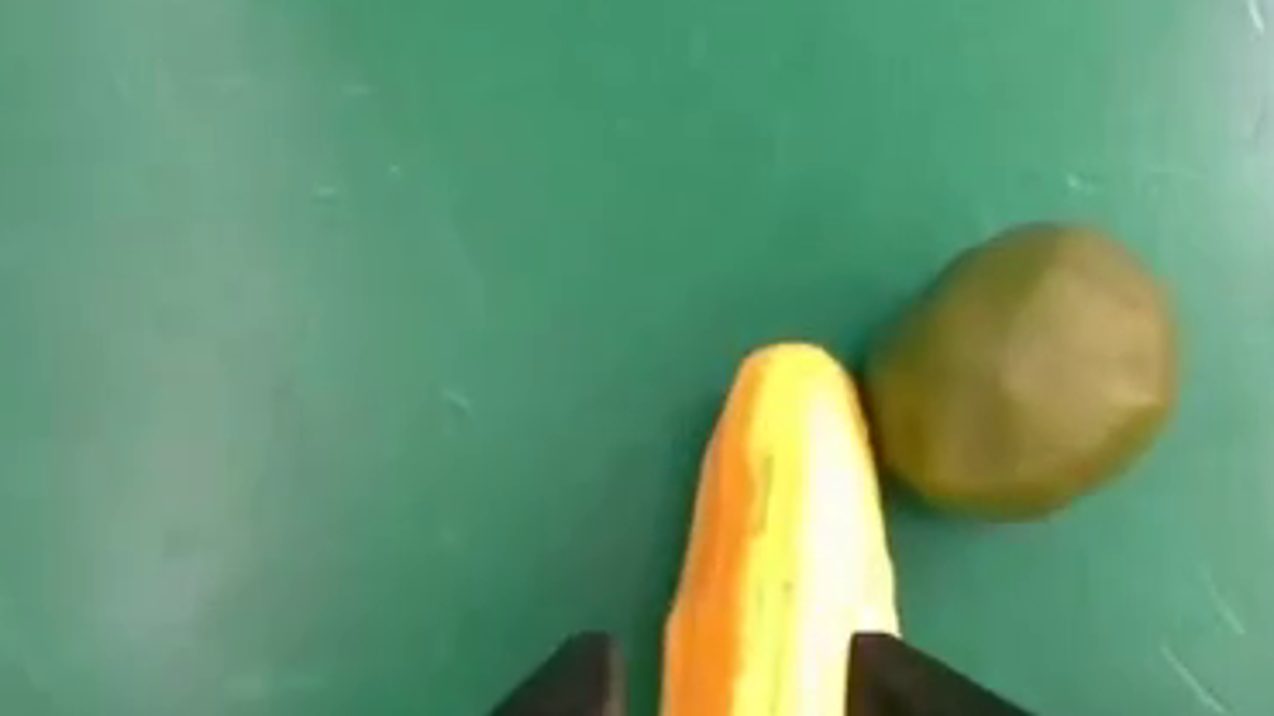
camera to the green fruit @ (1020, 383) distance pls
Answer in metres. 0.169 metres, roughly.
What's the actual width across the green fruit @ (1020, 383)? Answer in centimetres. Something like 5.1 centimetres.
